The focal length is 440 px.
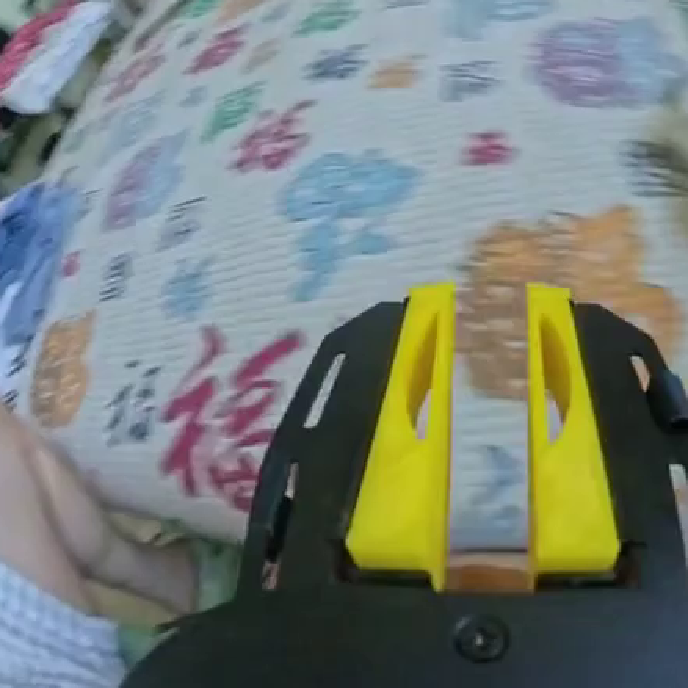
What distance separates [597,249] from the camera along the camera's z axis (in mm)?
334

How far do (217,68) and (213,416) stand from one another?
65.5 centimetres

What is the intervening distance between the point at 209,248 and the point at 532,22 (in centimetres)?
52.2

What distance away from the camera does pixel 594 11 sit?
0.42 m

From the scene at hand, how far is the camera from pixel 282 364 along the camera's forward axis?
457 millimetres

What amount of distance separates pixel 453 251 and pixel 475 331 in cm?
8.4

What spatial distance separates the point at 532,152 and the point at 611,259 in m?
0.15

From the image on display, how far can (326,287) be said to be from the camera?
0.46 metres

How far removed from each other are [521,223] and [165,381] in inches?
17.47

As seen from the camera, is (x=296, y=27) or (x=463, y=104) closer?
(x=463, y=104)

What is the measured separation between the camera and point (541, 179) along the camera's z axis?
377 mm

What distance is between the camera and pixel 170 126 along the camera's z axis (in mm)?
745

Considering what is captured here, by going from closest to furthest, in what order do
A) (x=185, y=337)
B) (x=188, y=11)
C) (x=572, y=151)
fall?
(x=572, y=151) < (x=185, y=337) < (x=188, y=11)

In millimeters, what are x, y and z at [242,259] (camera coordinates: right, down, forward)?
(-125, -97, 529)

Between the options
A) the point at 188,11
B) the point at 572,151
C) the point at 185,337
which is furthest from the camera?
the point at 188,11

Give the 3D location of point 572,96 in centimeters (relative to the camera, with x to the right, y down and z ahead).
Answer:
(23.7, -27.6, 38.8)

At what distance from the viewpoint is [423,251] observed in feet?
1.36

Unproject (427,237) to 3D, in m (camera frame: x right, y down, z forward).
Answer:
(0.078, -0.104, 0.417)

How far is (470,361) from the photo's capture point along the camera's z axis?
14.40 inches

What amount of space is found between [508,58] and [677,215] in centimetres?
29.7

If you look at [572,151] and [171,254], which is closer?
[572,151]

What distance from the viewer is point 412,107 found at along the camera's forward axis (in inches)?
18.87

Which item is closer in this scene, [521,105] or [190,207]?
[521,105]
